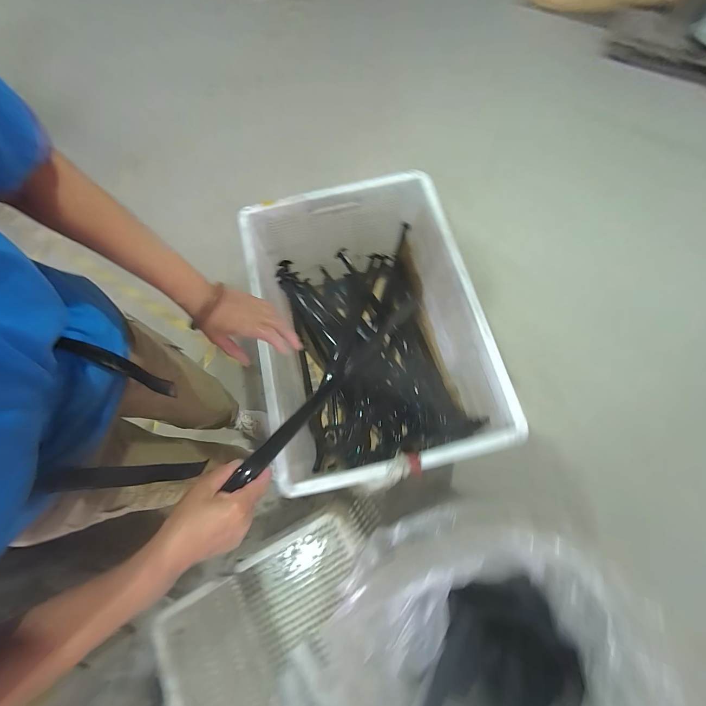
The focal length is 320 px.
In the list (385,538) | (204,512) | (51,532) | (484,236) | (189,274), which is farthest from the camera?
(484,236)

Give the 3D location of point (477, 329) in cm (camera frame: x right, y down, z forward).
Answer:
(32.7, -6.2, 83.2)

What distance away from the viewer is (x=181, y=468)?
1.725 ft

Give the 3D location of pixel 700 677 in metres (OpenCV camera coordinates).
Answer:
(1.229, 1.142, 1.123)

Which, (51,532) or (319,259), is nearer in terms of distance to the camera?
(51,532)

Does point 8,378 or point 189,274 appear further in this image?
point 189,274

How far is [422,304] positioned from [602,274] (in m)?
1.068

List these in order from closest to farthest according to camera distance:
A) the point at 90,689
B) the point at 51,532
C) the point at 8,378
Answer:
the point at 8,378 < the point at 51,532 < the point at 90,689

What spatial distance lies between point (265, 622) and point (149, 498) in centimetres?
79.1

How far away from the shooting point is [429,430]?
1084 millimetres

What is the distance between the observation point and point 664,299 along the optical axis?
56.34 inches

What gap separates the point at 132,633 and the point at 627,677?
3.603 ft

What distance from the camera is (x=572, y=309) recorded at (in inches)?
63.52

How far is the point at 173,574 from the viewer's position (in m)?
0.324

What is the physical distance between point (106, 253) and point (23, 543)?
1.429 ft

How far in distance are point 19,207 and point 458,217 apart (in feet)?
6.185

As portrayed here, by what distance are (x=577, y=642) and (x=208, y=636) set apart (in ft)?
2.922

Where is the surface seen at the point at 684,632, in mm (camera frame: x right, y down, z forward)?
(1269, 1066, 1218)

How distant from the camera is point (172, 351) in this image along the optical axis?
25.15 inches

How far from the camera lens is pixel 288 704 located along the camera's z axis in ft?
3.126

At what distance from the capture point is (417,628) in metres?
0.521

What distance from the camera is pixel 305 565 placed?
1.105m

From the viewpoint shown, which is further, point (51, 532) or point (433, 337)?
point (433, 337)
